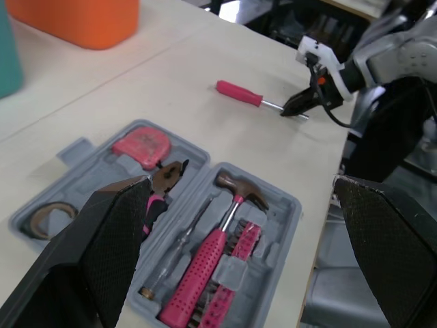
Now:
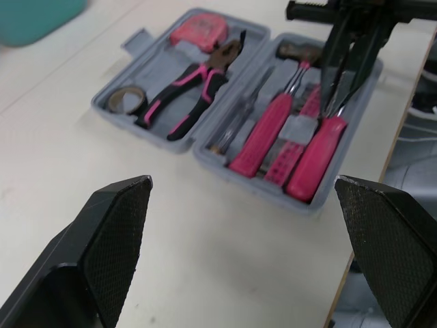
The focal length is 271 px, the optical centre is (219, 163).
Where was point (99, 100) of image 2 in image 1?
[18, 219]
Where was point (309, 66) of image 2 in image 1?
[242, 200]
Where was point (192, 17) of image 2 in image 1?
[138, 129]
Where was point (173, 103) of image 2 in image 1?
hidden
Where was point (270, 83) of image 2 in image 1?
[207, 215]
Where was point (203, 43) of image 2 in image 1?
[146, 161]
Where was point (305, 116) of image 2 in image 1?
[237, 257]
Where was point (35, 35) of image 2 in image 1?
out of view
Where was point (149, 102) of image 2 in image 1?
hidden
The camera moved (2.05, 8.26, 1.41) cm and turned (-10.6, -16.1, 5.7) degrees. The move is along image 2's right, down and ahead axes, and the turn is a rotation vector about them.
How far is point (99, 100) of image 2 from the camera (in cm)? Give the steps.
Same point in image 1: (18, 219)
Lens distortion: small
Without the rotation = (18, 219) rotated by (10.6, 16.1, -5.7) degrees = (124, 177)
Parallax in y = 177 - 100 = 77 px
Pixels from centre = 177 - 163 = 14 px
Depth = (focal length * move down - pixels from centre * move ahead) / parallax = (271 * 8.26 - 14 * 1.41) / 77 = (2238.46 - 19.74) / 77 = 2218.72 / 77 = 28.8 cm
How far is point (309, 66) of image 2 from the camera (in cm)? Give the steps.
Same point in image 1: (242, 200)
Lens distortion: small
Without the rotation = (242, 200) rotated by (10.6, 16.1, -5.7) degrees = (324, 144)
Parallax in y = 144 - 66 = 78 px
Pixels from centre = 144 - 163 = -19 px
Depth = (focal length * move down - pixels from centre * move ahead) / parallax = (271 * 8.26 - (-19) * 1.41) / 78 = (2238.46 - (-26.79)) / 78 = 2265.25 / 78 = 29.0 cm
